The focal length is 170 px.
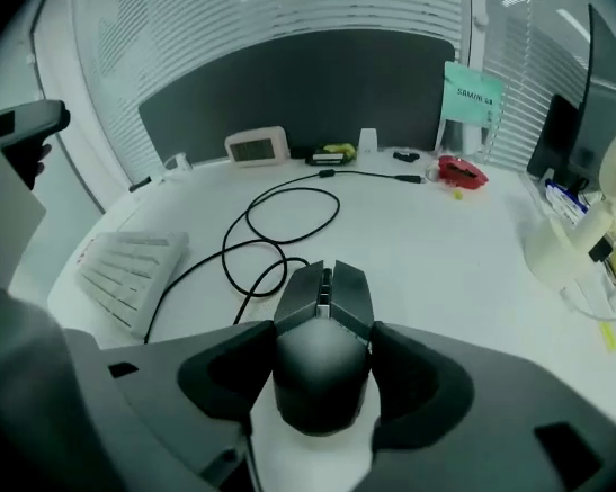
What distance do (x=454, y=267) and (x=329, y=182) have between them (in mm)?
226

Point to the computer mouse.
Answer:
(323,292)

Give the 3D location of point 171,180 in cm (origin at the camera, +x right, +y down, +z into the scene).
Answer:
(-43.5, -19.9, 44.3)

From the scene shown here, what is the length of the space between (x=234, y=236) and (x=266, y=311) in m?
0.121

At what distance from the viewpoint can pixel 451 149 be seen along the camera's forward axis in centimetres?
28.1

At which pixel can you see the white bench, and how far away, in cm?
(454, 247), 16.9 cm

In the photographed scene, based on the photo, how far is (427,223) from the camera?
7.78 inches

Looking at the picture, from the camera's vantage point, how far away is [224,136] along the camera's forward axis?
0.381 metres

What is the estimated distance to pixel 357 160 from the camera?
0.324m

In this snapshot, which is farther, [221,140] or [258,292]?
[221,140]

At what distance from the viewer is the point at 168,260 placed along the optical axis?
18.4cm

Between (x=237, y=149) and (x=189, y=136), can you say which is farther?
(x=189, y=136)

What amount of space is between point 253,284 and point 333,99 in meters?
0.371

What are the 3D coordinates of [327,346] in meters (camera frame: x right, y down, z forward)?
(0.010, 0.056, 0.088)

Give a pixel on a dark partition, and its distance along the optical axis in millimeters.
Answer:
[296, 83], 266 millimeters

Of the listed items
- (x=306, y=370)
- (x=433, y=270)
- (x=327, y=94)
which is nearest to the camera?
(x=306, y=370)

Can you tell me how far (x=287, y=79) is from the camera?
26.1 centimetres

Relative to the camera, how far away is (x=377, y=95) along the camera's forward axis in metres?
0.251

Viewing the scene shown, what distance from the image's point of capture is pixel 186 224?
0.270 m

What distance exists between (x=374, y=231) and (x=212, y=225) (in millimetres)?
242
